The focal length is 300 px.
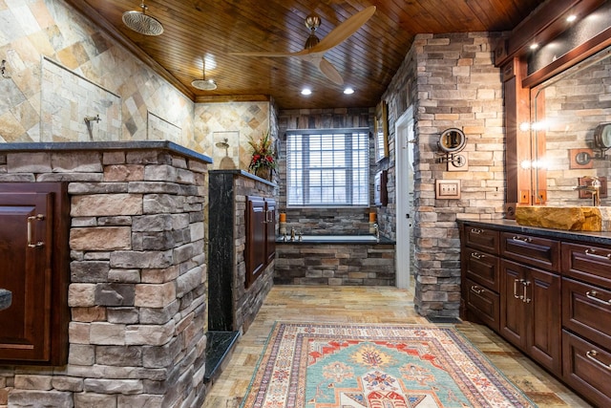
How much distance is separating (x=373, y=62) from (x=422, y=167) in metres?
1.54

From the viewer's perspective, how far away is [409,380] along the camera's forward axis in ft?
6.26

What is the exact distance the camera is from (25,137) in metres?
2.34

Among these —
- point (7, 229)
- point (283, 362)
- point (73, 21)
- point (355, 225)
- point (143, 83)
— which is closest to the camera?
point (7, 229)

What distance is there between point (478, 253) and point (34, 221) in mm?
3060

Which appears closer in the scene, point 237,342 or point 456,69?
point 237,342

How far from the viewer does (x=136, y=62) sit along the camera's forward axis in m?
3.58

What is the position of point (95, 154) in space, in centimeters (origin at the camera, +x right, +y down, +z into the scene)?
(-91, -21, 131)

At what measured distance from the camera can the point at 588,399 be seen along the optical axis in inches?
66.2

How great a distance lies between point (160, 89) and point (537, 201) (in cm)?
455

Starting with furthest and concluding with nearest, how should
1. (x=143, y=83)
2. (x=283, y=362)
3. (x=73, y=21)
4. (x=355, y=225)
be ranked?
(x=355, y=225)
(x=143, y=83)
(x=73, y=21)
(x=283, y=362)

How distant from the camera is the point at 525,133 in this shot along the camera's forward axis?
2.84m

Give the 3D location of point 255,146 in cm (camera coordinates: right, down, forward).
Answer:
(-77, -88, 466)

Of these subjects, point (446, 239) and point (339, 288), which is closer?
point (446, 239)

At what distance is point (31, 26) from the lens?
2.35 metres

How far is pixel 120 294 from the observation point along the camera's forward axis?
1298 mm

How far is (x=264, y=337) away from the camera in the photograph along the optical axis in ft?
8.37

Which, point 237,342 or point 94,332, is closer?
point 94,332

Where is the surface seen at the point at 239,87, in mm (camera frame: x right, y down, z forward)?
(-1023, -1795, 4676)

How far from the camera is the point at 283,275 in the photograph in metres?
4.28

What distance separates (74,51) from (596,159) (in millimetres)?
4356

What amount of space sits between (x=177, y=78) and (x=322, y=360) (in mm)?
4150

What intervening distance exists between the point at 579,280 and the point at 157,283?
2188 millimetres
